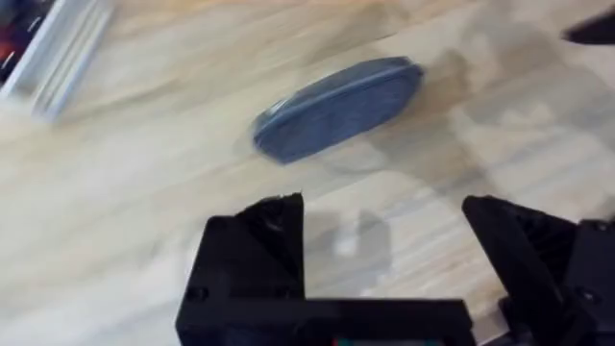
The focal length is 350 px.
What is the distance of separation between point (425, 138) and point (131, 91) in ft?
1.363

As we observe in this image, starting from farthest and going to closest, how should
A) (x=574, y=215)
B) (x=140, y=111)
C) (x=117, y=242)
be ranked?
(x=574, y=215) > (x=140, y=111) > (x=117, y=242)

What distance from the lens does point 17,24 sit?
44.4 centimetres

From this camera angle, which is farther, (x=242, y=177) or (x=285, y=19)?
(x=285, y=19)

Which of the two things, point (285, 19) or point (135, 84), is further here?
point (285, 19)

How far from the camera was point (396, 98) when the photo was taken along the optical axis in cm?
45.9

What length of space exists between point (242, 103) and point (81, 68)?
0.707ft

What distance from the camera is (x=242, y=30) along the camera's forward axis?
19.87 inches

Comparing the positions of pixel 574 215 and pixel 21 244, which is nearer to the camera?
pixel 21 244

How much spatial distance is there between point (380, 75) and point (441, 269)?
27.3 centimetres

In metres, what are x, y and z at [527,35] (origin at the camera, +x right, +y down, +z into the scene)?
(0.353, -0.225, 0.556)

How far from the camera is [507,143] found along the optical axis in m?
0.521

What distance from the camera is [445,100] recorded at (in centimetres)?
52.2

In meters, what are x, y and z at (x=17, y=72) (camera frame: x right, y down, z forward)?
(-0.344, -0.125, 0.420)

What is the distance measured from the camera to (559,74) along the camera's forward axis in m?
0.551

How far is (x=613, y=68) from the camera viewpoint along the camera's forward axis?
22.17 inches

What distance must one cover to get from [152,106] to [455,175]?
43.4 cm

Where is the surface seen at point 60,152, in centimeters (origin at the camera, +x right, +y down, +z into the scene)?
(-31.5, -3.1, 45.1)

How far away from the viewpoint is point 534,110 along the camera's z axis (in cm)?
53.5

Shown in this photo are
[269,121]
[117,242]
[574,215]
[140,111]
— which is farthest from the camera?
[574,215]

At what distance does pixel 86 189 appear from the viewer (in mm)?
447

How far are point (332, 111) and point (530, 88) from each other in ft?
1.145

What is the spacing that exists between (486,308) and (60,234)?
565 millimetres
